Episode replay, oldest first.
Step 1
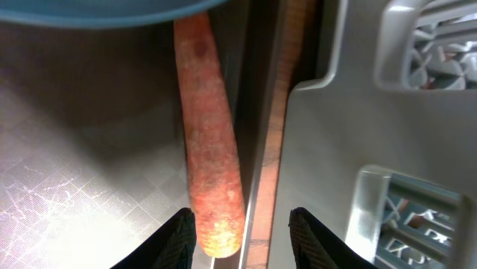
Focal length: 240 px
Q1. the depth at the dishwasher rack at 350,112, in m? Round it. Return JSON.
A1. {"value_m": 0.12}

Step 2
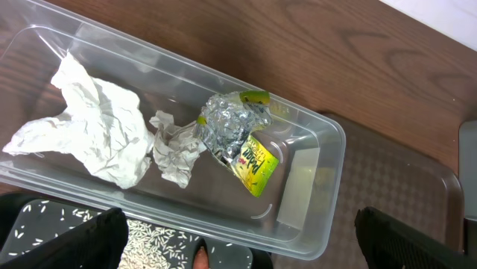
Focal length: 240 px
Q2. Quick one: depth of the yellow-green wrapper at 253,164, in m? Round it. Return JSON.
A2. {"value_m": 0.30}

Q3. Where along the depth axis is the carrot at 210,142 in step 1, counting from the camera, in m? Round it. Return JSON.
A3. {"value_m": 0.11}

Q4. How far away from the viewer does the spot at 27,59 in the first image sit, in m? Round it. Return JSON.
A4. {"value_m": 0.10}

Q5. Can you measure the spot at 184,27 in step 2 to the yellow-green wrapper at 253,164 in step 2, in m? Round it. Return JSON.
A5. {"value_m": 0.20}

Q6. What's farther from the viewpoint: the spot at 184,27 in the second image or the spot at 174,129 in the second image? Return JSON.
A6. {"value": "spot at 184,27 in the second image"}

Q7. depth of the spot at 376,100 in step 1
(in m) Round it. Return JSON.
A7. {"value_m": 0.11}

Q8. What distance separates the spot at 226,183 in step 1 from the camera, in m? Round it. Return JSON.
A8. {"value_m": 0.12}

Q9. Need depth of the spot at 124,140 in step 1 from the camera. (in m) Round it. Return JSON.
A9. {"value_m": 0.12}

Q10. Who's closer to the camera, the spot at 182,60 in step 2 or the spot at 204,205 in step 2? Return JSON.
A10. {"value": "spot at 182,60 in step 2"}

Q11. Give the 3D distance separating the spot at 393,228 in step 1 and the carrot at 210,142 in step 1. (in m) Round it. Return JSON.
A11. {"value_m": 0.19}

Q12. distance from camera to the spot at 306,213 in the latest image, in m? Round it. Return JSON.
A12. {"value_m": 0.25}

